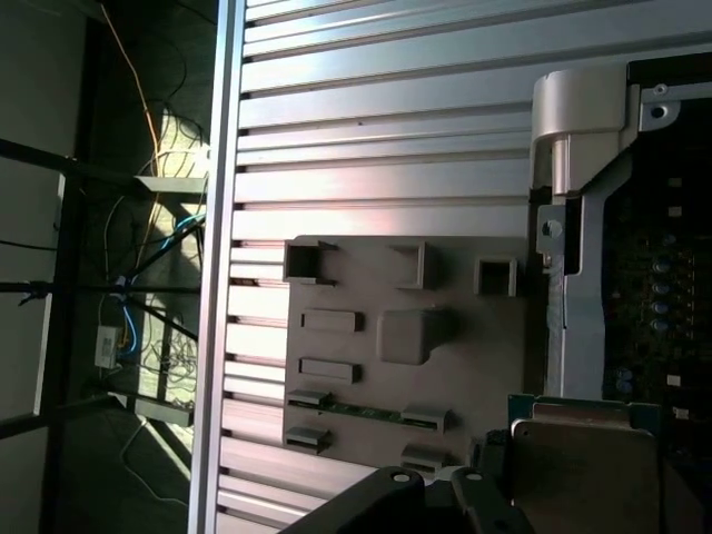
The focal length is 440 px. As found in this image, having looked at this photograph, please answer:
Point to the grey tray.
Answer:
(445, 290)

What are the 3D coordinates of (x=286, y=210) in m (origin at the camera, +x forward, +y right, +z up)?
(0.356, -0.056, 0.051)

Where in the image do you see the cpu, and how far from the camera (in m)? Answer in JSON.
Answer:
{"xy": [579, 473], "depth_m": 0.128}

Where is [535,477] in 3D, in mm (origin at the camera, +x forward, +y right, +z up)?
(132, 55, -62)

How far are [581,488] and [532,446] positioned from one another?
0.66 inches

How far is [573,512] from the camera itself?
0.417 feet

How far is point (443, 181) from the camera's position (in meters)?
0.32

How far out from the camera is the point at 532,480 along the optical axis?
13.3 centimetres

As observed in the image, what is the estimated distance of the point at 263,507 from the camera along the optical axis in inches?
14.38

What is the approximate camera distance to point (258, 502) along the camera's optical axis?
366 millimetres

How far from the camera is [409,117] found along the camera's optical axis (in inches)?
12.84

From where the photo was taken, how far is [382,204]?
0.33 meters

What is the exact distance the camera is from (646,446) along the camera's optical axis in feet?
0.41

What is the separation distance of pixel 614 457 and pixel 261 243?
0.969ft

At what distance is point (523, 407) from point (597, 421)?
24 millimetres

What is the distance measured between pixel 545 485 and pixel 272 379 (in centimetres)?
26.6
